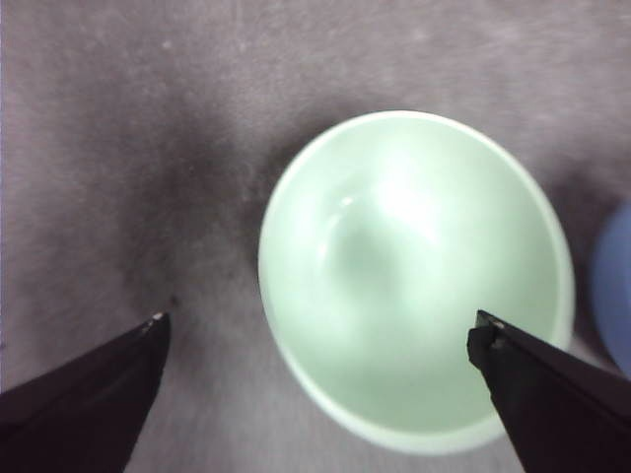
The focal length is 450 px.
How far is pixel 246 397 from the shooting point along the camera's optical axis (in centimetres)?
21.4

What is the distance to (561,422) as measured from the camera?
9.3cm

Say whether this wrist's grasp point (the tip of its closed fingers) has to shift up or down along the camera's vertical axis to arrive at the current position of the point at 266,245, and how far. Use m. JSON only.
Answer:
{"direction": "up", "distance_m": 0.023}

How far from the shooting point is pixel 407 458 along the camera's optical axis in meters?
0.224

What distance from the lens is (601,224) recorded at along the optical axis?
10.98 inches

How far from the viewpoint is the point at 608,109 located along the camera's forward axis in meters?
0.300

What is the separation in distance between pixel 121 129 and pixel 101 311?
0.093 m

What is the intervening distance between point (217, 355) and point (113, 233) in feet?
0.255

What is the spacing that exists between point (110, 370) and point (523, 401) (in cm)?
9.5

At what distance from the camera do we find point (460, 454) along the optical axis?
0.755 ft

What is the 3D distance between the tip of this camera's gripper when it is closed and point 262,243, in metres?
0.056

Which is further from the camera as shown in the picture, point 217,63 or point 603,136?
point 603,136

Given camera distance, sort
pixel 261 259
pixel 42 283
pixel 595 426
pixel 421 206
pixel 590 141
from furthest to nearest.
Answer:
pixel 590 141
pixel 421 206
pixel 42 283
pixel 261 259
pixel 595 426

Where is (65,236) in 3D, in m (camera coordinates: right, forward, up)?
(-0.122, 0.214, 0.001)

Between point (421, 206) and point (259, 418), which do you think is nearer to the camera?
point (259, 418)

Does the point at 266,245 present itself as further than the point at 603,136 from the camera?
No

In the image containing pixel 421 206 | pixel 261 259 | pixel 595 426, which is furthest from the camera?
pixel 421 206

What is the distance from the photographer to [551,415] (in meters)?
0.097

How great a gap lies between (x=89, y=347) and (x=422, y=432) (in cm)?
15.0

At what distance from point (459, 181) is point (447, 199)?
0.012m

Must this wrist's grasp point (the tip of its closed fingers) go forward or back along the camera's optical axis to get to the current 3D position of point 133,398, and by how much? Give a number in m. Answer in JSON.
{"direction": "back", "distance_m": 0.024}

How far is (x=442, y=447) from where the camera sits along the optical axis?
0.171m

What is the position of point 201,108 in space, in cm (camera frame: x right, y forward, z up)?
(-6.5, 24.2, 6.9)

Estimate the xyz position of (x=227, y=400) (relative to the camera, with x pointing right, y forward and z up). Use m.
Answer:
(-0.045, 0.211, -0.077)

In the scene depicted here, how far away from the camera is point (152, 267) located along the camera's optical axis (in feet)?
0.715

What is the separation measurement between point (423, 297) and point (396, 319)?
1.9 centimetres

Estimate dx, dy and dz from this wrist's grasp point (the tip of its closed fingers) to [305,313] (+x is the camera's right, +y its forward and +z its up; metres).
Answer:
(-0.008, 0.077, -0.009)
